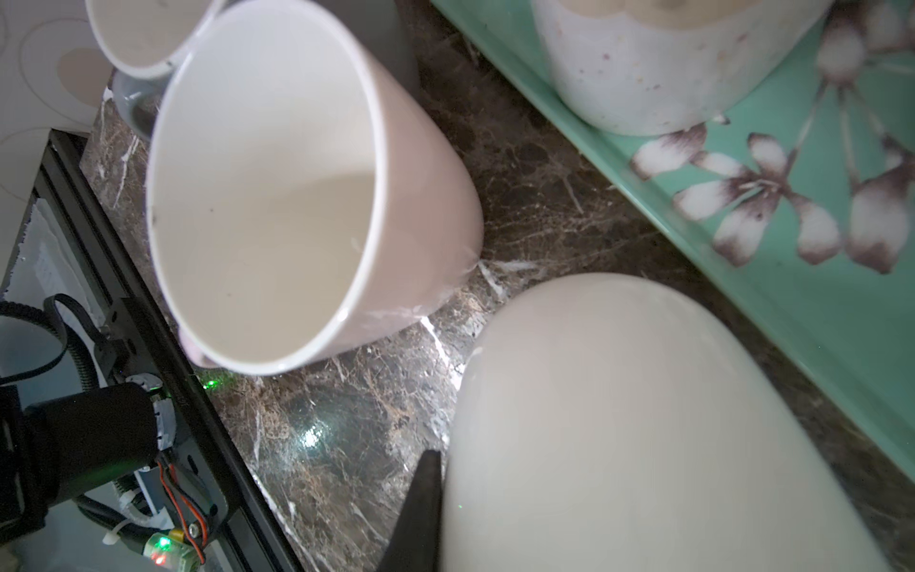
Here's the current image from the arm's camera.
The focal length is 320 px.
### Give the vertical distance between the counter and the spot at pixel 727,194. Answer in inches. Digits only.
0.0

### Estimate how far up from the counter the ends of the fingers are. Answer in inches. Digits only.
2.6

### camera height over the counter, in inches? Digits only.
6.0

